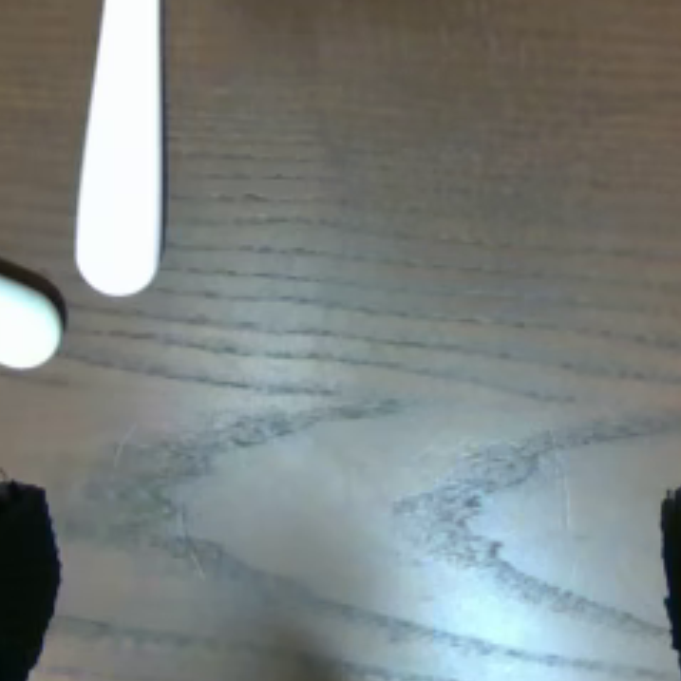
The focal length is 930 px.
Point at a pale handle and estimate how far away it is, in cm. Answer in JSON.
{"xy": [123, 146], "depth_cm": 23.9}
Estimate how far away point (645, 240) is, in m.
0.244
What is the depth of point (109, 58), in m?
0.235
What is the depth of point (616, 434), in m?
0.254
